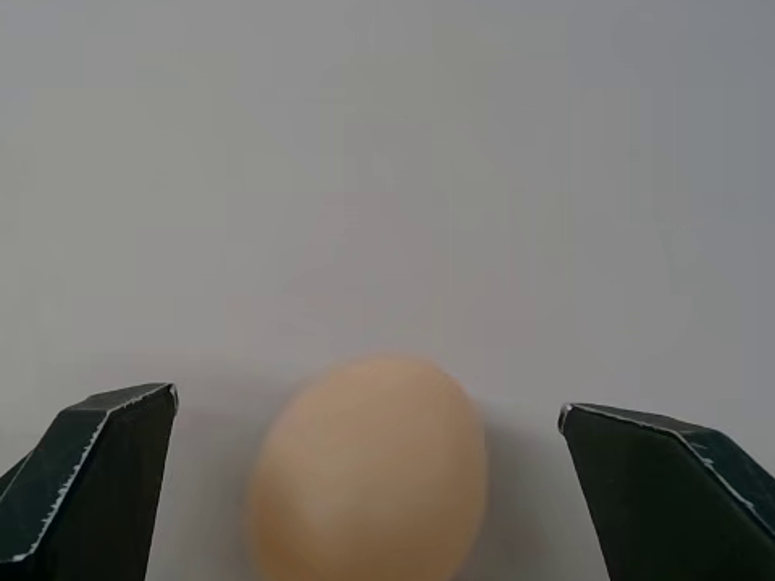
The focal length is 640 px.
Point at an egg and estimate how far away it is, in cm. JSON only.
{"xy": [367, 494], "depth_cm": 10.0}
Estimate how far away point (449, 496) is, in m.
0.103
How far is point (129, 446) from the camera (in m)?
0.077
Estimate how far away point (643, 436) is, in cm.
7.8
